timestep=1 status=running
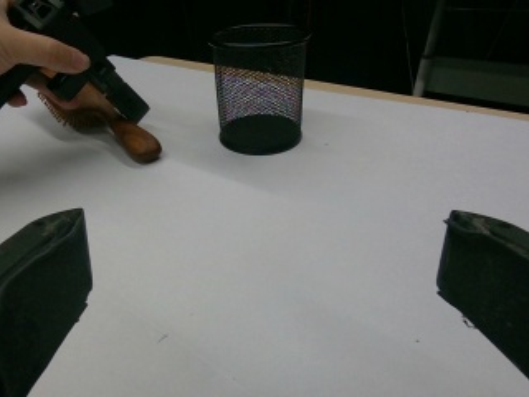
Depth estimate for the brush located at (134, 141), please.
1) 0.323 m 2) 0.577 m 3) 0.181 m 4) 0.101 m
1
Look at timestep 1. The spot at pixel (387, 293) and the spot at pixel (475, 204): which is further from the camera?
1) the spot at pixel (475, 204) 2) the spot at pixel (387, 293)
1
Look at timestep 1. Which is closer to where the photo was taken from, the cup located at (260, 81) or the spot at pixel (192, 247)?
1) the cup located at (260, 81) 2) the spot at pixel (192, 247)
2
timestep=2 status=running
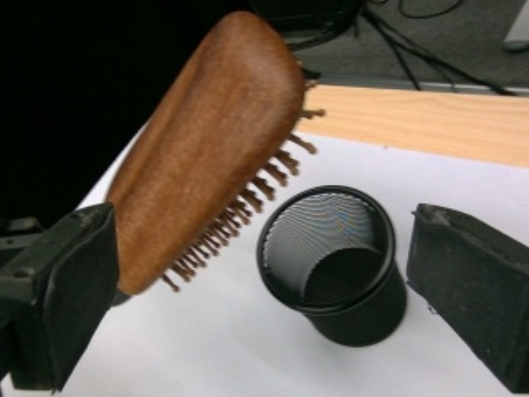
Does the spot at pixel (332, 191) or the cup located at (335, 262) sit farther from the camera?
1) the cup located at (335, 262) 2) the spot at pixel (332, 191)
1
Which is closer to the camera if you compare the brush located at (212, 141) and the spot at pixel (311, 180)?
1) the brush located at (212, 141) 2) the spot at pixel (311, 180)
1
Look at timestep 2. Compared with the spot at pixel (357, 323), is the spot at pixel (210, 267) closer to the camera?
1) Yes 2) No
2
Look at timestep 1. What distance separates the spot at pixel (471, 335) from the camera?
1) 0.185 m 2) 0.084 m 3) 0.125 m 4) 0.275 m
1
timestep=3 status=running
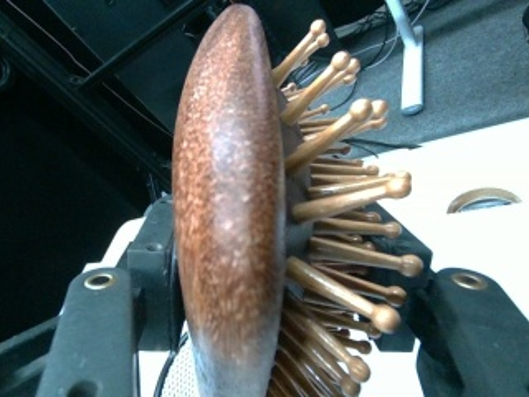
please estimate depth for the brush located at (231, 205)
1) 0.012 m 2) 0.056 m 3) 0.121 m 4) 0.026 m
2
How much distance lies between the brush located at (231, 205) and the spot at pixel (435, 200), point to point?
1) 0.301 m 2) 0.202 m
1
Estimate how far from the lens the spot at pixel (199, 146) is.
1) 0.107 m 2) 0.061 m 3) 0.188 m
2
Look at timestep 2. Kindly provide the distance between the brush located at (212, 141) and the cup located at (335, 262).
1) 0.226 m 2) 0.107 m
1
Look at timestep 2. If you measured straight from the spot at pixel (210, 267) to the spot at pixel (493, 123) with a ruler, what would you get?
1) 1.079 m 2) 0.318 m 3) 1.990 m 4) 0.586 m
2
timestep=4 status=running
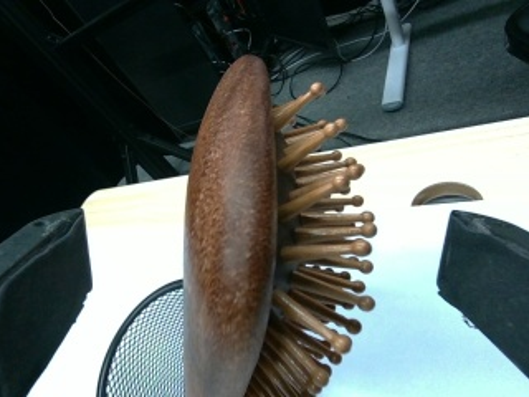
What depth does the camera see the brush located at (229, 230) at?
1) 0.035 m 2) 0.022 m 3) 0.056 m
3
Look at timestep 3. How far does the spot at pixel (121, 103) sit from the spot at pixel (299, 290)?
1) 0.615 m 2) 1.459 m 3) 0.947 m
2
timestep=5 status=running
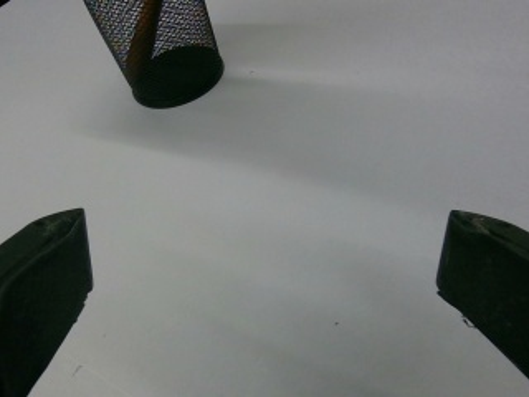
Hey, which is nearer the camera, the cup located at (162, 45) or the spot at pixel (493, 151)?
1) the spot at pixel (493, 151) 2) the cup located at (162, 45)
1
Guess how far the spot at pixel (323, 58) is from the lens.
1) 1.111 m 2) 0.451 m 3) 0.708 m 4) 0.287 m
4
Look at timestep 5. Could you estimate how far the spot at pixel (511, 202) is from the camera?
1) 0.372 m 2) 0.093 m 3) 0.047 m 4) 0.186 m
4
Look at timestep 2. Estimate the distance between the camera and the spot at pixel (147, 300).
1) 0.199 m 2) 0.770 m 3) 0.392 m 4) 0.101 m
3
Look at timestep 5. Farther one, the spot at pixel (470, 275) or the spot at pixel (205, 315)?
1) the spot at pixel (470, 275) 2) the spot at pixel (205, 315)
2
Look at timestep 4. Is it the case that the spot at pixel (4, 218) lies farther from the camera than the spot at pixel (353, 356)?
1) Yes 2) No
1
